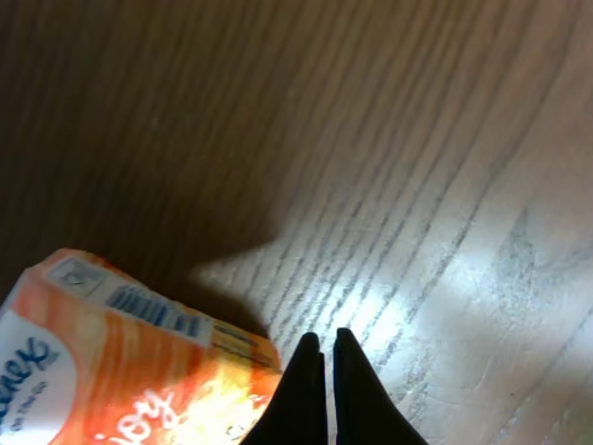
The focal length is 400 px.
[request] Tell me the distance from the camera to the surface at (589,193). [mm] Leave out the unit.
[reply] 145
[request] Need depth of the surface at (157,189) from the camera. [mm] Leave out the unit.
[reply] 122
[request] What is the depth value of the surface at (576,378), in mm? Leave out the unit.
[reply] 163
[request] Tell me how far into the scene the surface at (245,157) sits, measured from the camera. [mm] Leave out the unit.
[reply] 124
[request] How far does the surface at (430,215) sit from the surface at (446,427), in mm? Leave out the unit.
[reply] 88
[request] What's the z-distance of the surface at (519,265) from the camera, in mm? Leave out the unit.
[reply] 147
[request] Find the depth of the surface at (446,427). [mm] Leave out the unit.
[reply] 158
